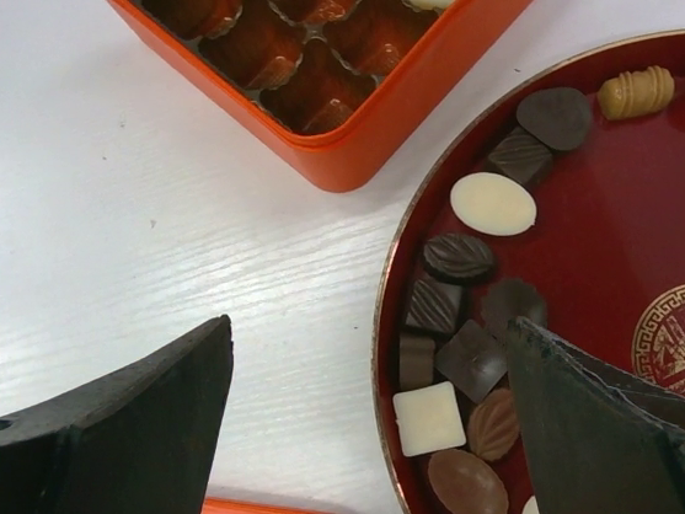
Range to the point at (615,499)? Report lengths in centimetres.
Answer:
About 7.8 centimetres from the camera.
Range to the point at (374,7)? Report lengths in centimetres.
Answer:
About 25.9 centimetres from the camera.
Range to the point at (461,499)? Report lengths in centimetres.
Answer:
About 21.7 centimetres from the camera.
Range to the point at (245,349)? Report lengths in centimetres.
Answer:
About 27.0 centimetres from the camera.
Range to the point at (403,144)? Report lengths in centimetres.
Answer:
About 28.0 centimetres from the camera.
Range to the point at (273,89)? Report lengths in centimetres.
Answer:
About 25.1 centimetres from the camera.
